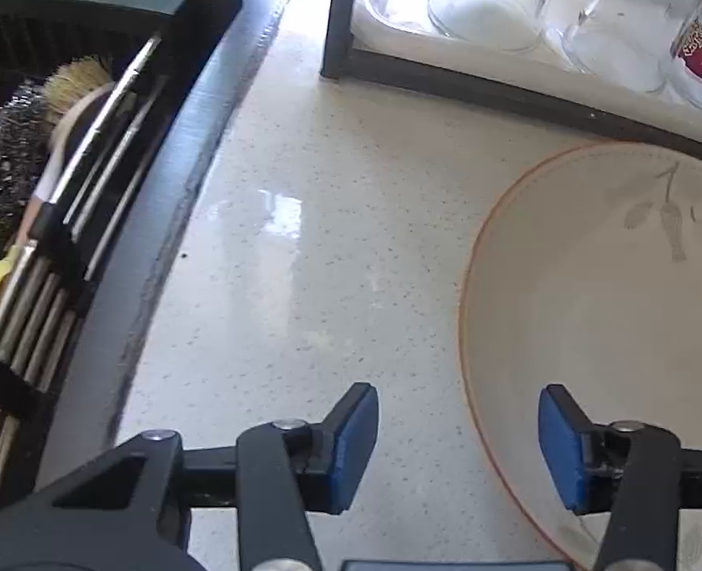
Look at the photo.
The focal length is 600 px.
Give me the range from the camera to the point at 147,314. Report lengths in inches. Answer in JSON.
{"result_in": 8.2}
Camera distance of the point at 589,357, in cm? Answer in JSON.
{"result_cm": 21.6}
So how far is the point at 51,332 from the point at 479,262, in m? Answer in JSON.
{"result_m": 0.202}
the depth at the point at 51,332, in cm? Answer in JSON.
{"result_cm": 26.1}
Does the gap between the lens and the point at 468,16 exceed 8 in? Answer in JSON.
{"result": true}
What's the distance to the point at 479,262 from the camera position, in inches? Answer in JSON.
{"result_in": 7.5}
